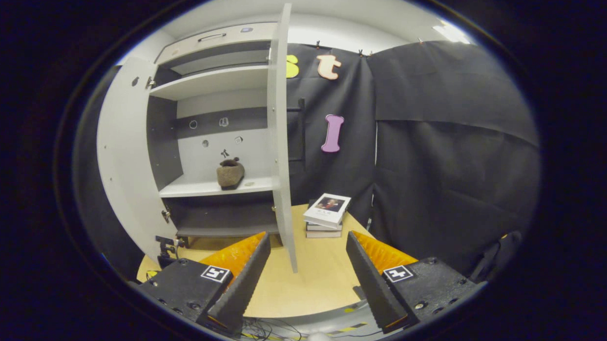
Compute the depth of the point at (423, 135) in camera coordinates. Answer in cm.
About 74.5 cm.
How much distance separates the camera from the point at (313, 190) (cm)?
About 115.4 cm.
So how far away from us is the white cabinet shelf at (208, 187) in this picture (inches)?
20.2 in or so.
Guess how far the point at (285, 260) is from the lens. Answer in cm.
That's 50.3 cm.
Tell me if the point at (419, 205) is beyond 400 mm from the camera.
yep
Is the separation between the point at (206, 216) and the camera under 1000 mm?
yep
